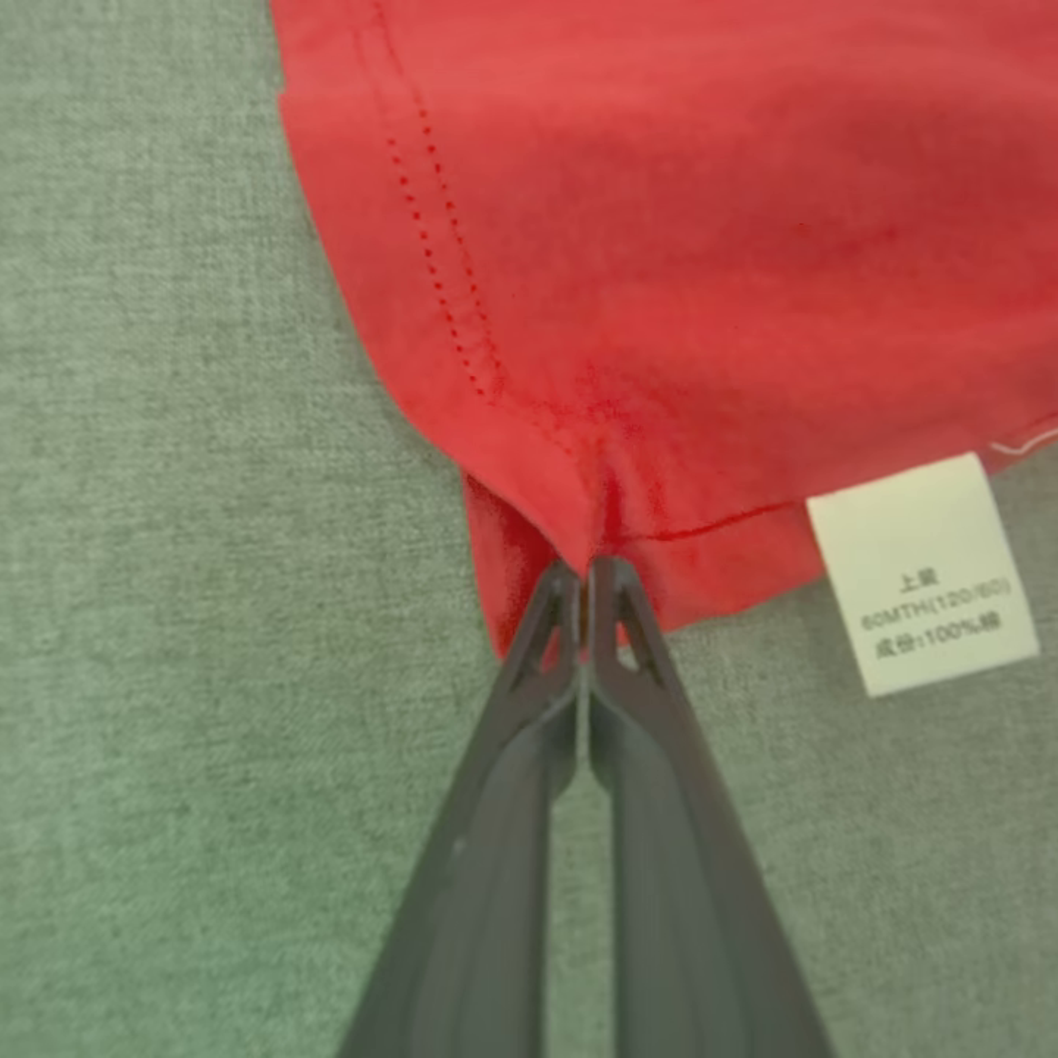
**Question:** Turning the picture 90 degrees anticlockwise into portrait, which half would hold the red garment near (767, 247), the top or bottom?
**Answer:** top

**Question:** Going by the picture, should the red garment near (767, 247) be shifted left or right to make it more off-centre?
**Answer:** right

